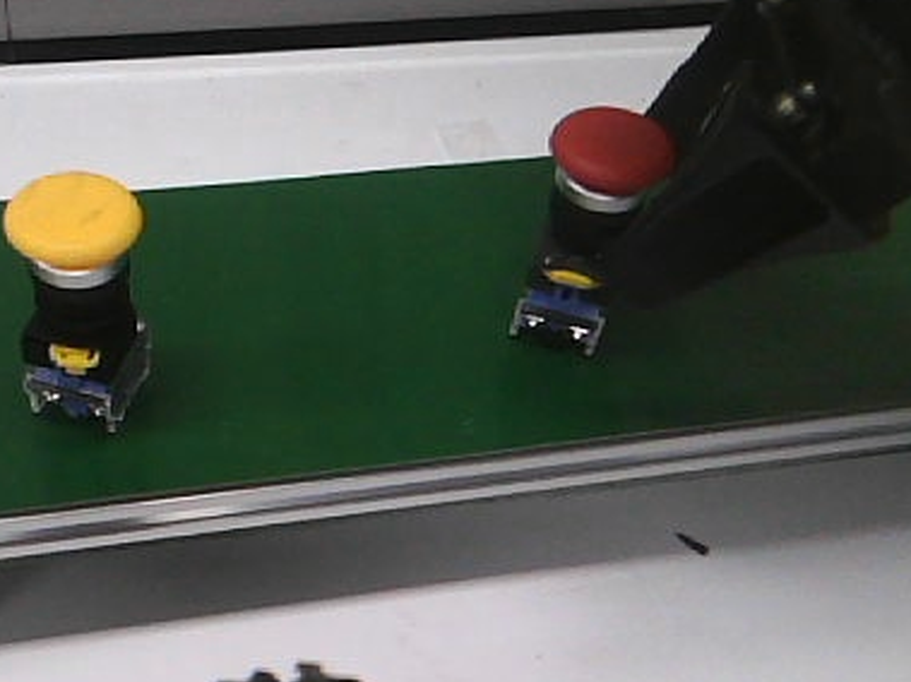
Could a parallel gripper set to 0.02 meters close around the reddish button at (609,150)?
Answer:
no
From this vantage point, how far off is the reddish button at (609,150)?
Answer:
approx. 0.357 meters
